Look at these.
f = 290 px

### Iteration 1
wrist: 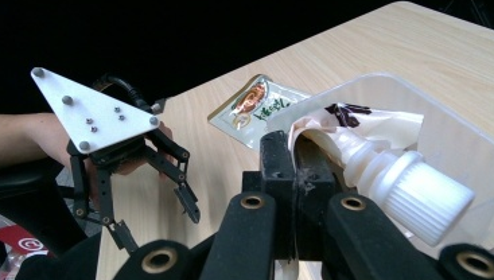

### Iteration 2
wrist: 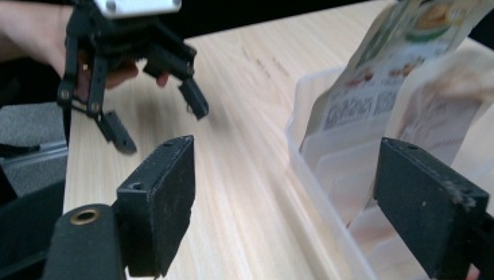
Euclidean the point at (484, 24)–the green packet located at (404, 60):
51.7 inches
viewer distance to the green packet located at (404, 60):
8.9 inches
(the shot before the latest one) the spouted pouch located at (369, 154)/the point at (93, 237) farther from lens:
The point at (93, 237)
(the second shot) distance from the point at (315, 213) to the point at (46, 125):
54.3 inches
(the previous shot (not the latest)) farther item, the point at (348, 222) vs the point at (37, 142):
The point at (37, 142)
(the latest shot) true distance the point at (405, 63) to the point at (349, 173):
3.9 inches
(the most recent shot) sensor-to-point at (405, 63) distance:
9.0 inches
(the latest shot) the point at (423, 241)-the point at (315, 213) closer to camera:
The point at (423, 241)
